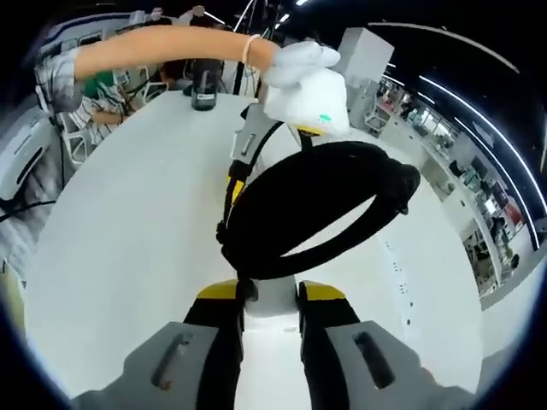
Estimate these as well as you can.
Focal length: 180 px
- more distant of the spot at pixel (332, 279) / the spot at pixel (393, 246): the spot at pixel (393, 246)
- viewer distance to the spot at pixel (167, 167): 25.8cm
- depth excess of the spot at pixel (239, 156) over the spot at pixel (161, 311): 7.4cm
- the spot at pixel (419, 152) camera depth: 170.2cm
- distance from the spot at pixel (332, 279) to the spot at pixel (167, 167): 30.1cm
- estimated 3D distance, the spot at pixel (173, 207) to the spot at pixel (393, 246): 37.8cm
- depth to the spot at pixel (173, 207): 21.7cm
